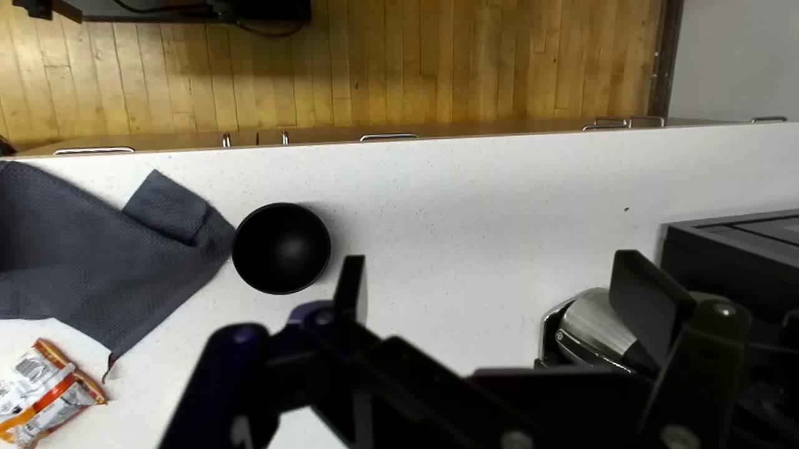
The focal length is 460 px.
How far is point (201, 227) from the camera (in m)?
0.59
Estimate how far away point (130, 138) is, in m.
1.25
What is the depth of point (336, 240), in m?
0.65
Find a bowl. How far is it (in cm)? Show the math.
Location: (281, 249)
Edges: (232, 248), (331, 248)
Size in the image = 331 − 232 = 99 px
Physical size ≈ 12.1 cm
Depth = focal length × physical size ÷ size in the image = 460 × 12.1 ÷ 99 = 56.2 cm
